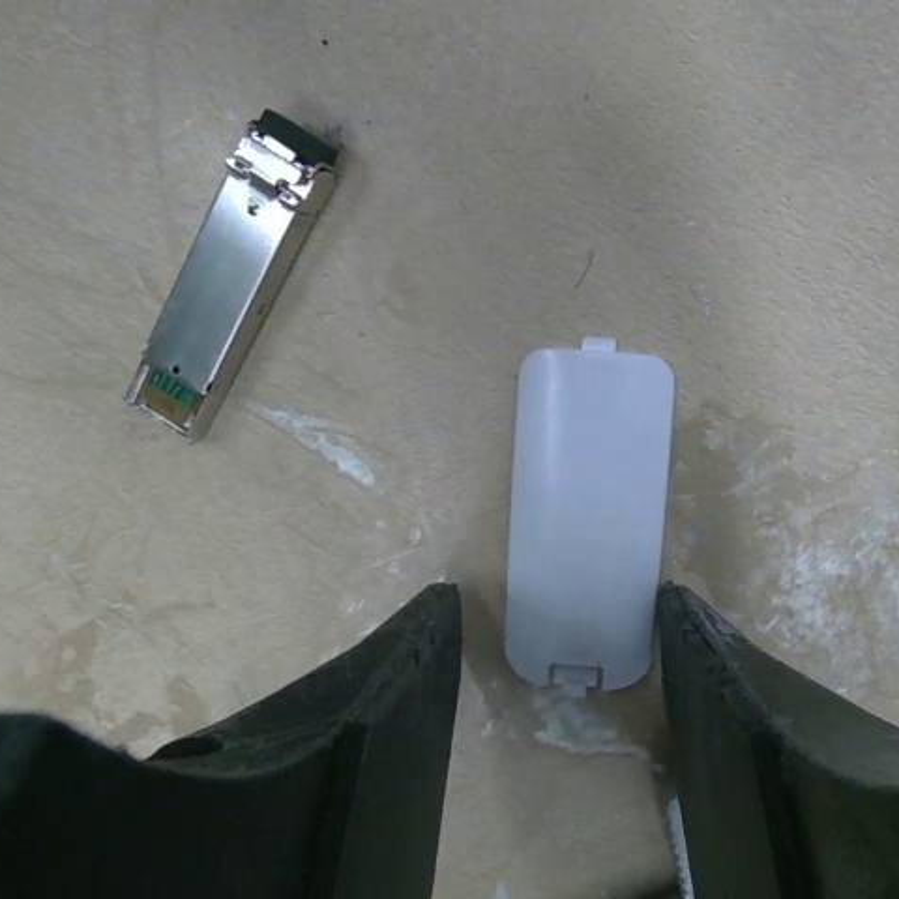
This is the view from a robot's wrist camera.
### Is the tool tip left of the silvery metal module at (278,182)?
Nope.

### Advance the TCP 0.1 m along its approach direction: would it remain short of the silvery metal module at (278,182)?
Nope.

